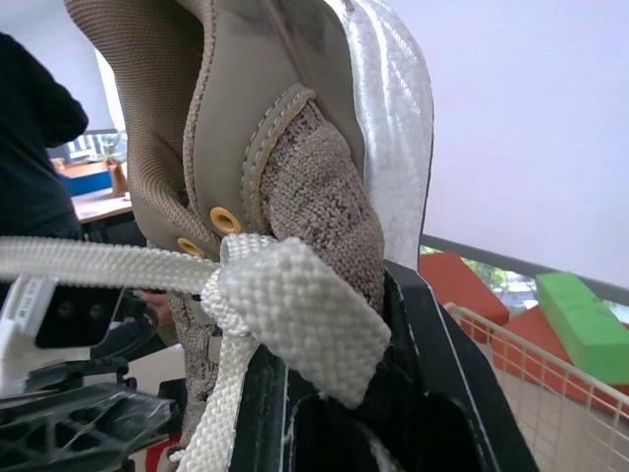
1. What depth would a depth sensor at the camera report for the spot at pixel (418, 175) (cm)?
10.6 centimetres.
2. What is the direct line distance between the spot at pixel (420, 162) and the spot at pixel (220, 49) (cm)?
6.2 centimetres.
3. Say whether the spot at pixel (278, 43) sits closer to the lens than the spot at pixel (420, 162) does.
Yes.
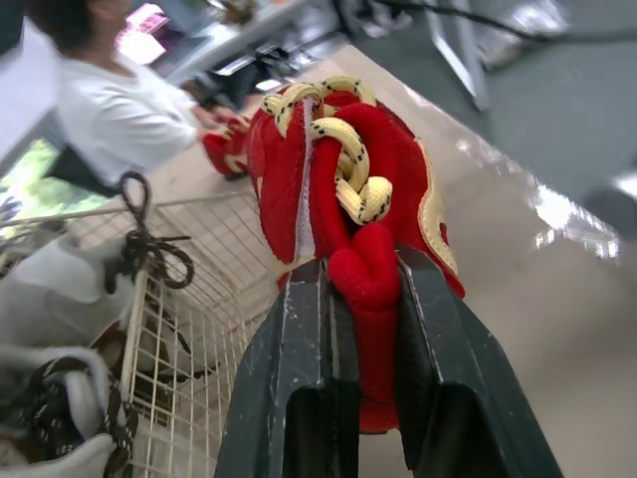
4. What depth would a depth sensor at the camera report for the spot at pixel (304, 142) (cm)?
9.9 centimetres.
5. What is the direct line distance between the spot at pixel (359, 114) and the spot at pixel (120, 144) (cm)?
93.5 centimetres.
6. Say whether the spot at pixel (120, 144) sits closer to the lens than the spot at pixel (298, 96) does.
No.
